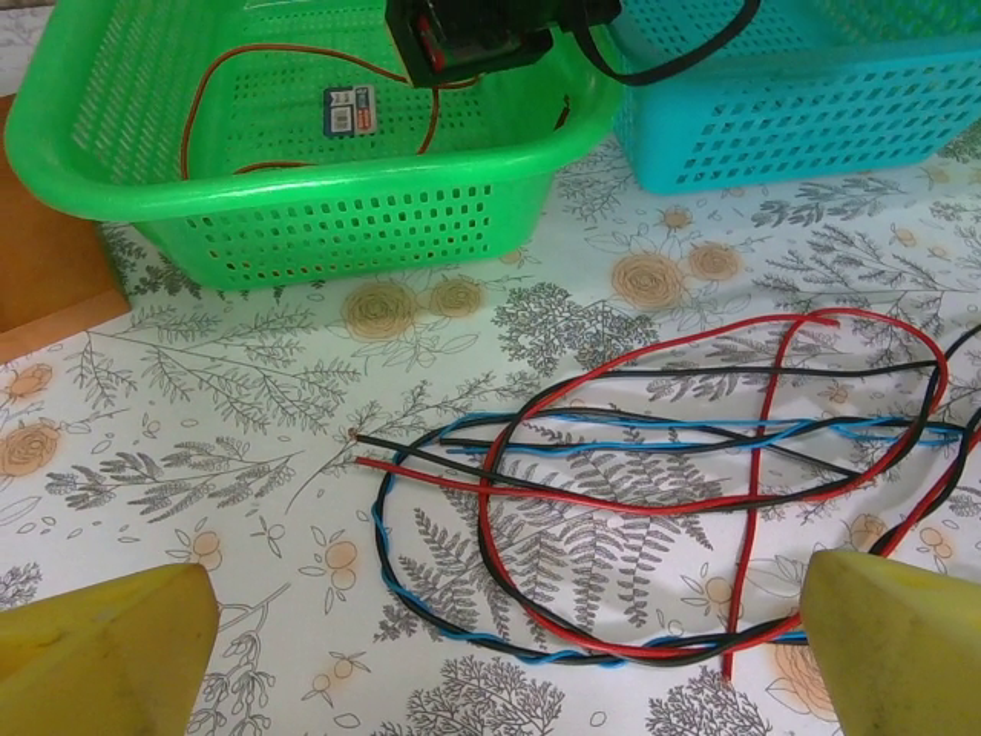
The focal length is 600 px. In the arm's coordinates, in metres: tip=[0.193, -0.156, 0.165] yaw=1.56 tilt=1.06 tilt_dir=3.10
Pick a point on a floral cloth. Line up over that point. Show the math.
Floral cloth: pixel (181, 433)
Spot straight below the gripper: (489, 696)
Gap right in the picture: about -0.143 m
Gap up in the picture: about 0.109 m
Picture right, in the arm's axes = (cos(yaw), sin(yaw)) = (cos(1.56), sin(1.56)) = (0.011, 1.000)
Picture up, in the arm's axes = (-sin(yaw), cos(yaw)) = (-1.000, 0.011)
Move = gap right * picture right + gap up * picture up = -0.143 * (0.011, 1.000) + 0.109 * (-1.000, 0.011) = (-0.111, -0.142) m
New position = tip + move = (0.193, -0.156) + (-0.111, -0.142) = (0.082, -0.298) m
Distance to move = sqrt((-0.111)^2 + (-0.142)^2) = 0.180 m
Already lined up (within 0.02 m)? 0.180 >= 0.02, so no
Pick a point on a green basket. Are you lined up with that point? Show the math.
Green basket: pixel (117, 68)
Spot straight below the gripper: (489, 696)
Gap right in the picture: about -0.188 m
Gap up in the picture: about 0.271 m
Picture right, in the arm's axes = (cos(yaw), sin(yaw)) = (cos(1.56), sin(1.56)) = (0.011, 1.000)
Picture up, in the arm's axes = (-sin(yaw), cos(yaw)) = (-1.000, 0.011)
Move = gap right * picture right + gap up * picture up = -0.188 * (0.011, 1.000) + 0.271 * (-1.000, 0.011) = (-0.273, -0.185) m
New position = tip + move = (0.193, -0.156) + (-0.273, -0.185) = (-0.080, -0.341) m
Distance to move = sqrt((-0.273)^2 + (-0.185)^2) = 0.330 m
Lined up (within 0.02 m)? 0.330 >= 0.02, so no
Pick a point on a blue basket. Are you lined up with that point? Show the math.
Blue basket: pixel (833, 85)
Spot straight below the gripper: (489, 696)
Gap right in the picture: about 0.164 m
Gap up in the picture: about 0.247 m
Picture right, in the arm's axes = (cos(yaw), sin(yaw)) = (cos(1.56), sin(1.56)) = (0.011, 1.000)
Picture up, in the arm's axes = (-sin(yaw), cos(yaw)) = (-1.000, 0.011)
Move = gap right * picture right + gap up * picture up = 0.164 * (0.011, 1.000) + 0.247 * (-1.000, 0.011) = (-0.245, 0.167) m
New position = tip + move = (0.193, -0.156) + (-0.245, 0.167) = (-0.052, 0.011) m
Distance to move = sqrt((-0.245)^2 + 0.167^2) = 0.297 m
Lined up (within 0.02 m)? 0.297 >= 0.02, so no
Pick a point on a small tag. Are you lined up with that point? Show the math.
Small tag: pixel (348, 106)
Spot straight below the gripper: (489, 696)
Gap right in the picture: about -0.095 m
Gap up in the picture: about 0.353 m
Picture right, in the arm's axes = (cos(yaw), sin(yaw)) = (cos(1.56), sin(1.56)) = (0.011, 1.000)
Picture up, in the arm's axes = (-sin(yaw), cos(yaw)) = (-1.000, 0.011)
Move = gap right * picture right + gap up * picture up = -0.095 * (0.011, 1.000) + 0.353 * (-1.000, 0.011) = (-0.354, -0.091) m
New position = tip + move = (0.193, -0.156) + (-0.354, -0.091) = (-0.161, -0.247) m
Distance to move = sqrt((-0.354)^2 + (-0.091)^2) = 0.366 m
Lined up (within 0.02 m)? 0.366 >= 0.02, so no
